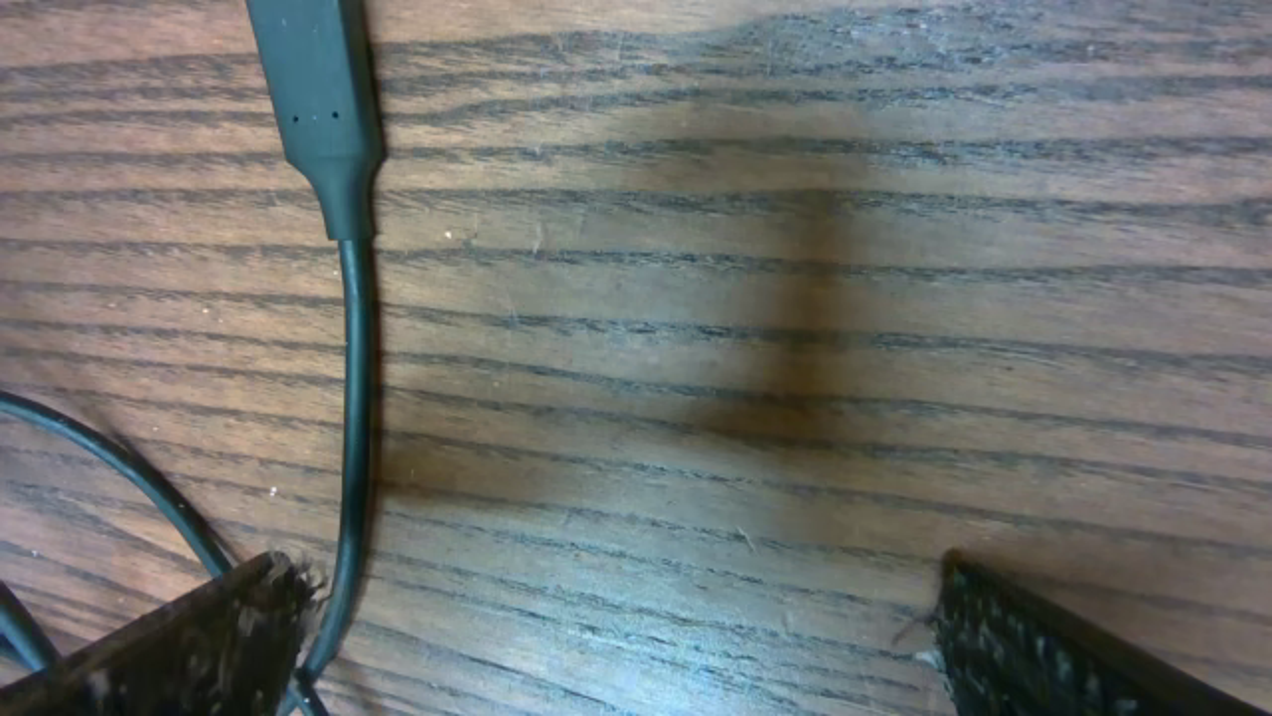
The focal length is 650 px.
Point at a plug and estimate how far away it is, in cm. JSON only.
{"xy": [311, 128], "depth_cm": 9.4}
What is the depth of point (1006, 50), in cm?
8.2
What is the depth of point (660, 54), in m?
0.090
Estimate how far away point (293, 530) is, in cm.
11.8
